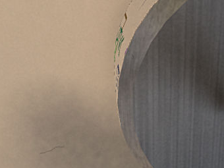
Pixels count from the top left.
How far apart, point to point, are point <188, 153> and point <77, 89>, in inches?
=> 1.9 in
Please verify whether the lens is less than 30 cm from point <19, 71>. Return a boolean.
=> true
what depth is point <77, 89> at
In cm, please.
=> 14.6 cm
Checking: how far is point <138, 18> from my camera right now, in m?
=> 0.110 m
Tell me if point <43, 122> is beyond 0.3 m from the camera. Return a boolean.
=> false
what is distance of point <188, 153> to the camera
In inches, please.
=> 4.6 in
